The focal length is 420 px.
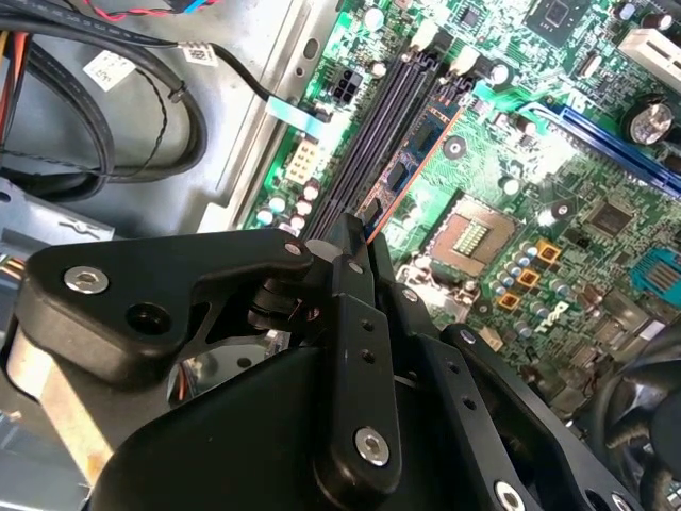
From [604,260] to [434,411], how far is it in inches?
8.93

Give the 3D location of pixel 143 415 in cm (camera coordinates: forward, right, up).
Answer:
(6.3, -3.0, -2.4)

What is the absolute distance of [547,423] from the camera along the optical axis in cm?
9.2

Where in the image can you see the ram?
(410, 171)

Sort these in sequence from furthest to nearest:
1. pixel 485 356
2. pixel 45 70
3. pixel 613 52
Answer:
pixel 613 52, pixel 45 70, pixel 485 356

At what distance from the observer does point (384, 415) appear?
69mm

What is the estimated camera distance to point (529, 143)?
8.58 inches

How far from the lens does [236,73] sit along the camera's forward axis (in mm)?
209

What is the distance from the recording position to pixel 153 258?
80 millimetres

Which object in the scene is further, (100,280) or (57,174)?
(57,174)

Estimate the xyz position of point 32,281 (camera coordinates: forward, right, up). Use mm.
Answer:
(62, -46, -4)

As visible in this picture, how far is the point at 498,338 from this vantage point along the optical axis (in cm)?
26.7

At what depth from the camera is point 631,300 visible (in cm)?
25.8

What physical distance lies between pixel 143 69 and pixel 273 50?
2.49 inches

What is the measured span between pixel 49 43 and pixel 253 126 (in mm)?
98

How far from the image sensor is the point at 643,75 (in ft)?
0.671

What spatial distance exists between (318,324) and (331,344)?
1.8 centimetres
